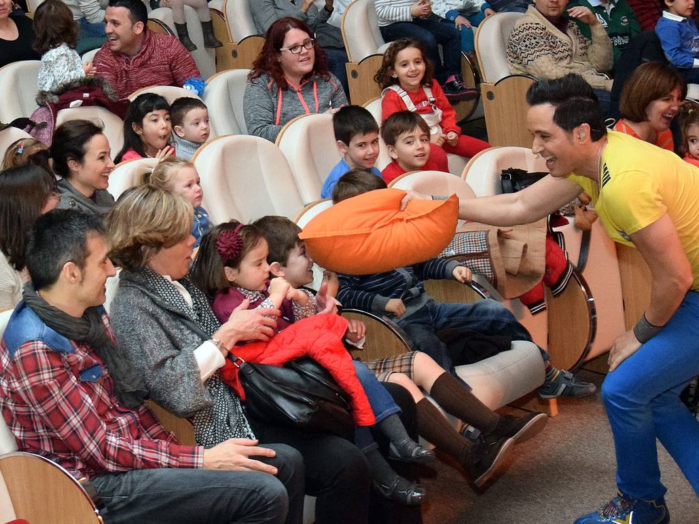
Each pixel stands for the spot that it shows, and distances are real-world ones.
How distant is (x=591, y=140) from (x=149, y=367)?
3.99ft

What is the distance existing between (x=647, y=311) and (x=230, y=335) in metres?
1.05

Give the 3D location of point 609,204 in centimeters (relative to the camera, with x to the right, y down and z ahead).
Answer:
(63, -14, 247)

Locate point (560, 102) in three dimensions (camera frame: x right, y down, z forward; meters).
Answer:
(0.52, -0.40, 2.55)

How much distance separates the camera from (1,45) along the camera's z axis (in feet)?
16.8

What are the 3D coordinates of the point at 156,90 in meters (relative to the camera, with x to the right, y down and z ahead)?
(-0.88, -0.78, 4.60)

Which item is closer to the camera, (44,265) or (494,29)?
(44,265)

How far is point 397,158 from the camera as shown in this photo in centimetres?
417

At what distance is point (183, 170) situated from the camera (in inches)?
133

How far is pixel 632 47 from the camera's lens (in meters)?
5.55

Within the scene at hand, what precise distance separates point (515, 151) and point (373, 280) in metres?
1.13

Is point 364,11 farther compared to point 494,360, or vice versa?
point 364,11

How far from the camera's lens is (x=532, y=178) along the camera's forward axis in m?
3.84

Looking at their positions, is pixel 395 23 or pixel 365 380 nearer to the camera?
pixel 365 380

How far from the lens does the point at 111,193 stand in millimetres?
3600

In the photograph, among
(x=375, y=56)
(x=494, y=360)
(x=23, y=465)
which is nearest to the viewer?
(x=23, y=465)

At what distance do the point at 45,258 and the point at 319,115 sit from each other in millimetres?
2236

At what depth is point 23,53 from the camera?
17.1 ft

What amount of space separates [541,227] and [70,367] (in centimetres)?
177

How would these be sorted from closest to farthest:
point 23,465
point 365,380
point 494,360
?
point 23,465, point 365,380, point 494,360

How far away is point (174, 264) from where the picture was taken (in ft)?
8.19

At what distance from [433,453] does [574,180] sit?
2.80 ft

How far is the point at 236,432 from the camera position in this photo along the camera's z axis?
2.48m
